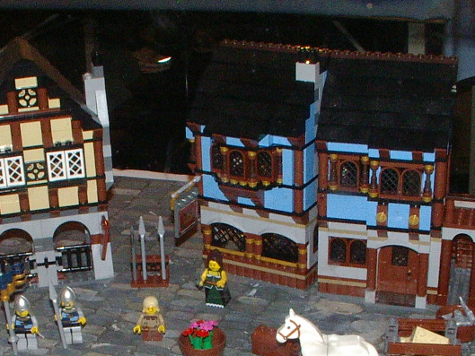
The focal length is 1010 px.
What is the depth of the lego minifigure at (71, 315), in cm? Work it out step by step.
Edge pixels: (63, 287), (79, 343)
Physical size ≈ 4.6 cm
Size in the image = sqrt((79 - 63)^2 + (343 - 287)^2) = 58 px
Depth = focal length * physical size / size in the image = 1010 * 4.6 / 58 = 80.1 cm
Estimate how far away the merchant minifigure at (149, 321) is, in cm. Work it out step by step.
Edge pixels: (149, 295), (149, 341)
Physical size ≈ 3.5 cm
Size in the image = 341 - 295 = 46 px
Depth = focal length * physical size / size in the image = 1010 * 3.5 / 46 = 76.8 cm
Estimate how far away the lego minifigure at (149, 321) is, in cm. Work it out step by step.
Edge pixels: (149, 295), (149, 341)
Physical size ≈ 3.5 cm
Size in the image = 341 - 295 = 46 px
Depth = focal length * physical size / size in the image = 1010 * 3.5 / 46 = 76.8 cm
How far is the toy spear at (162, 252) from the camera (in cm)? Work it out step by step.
Edge pixels: (160, 215), (163, 279)
Physical size ≈ 5.5 cm
Size in the image = sqrt((163 - 160)^2 + (279 - 215)^2) = 64 px
Depth = focal length * physical size / size in the image = 1010 * 5.5 / 64 = 86.8 cm
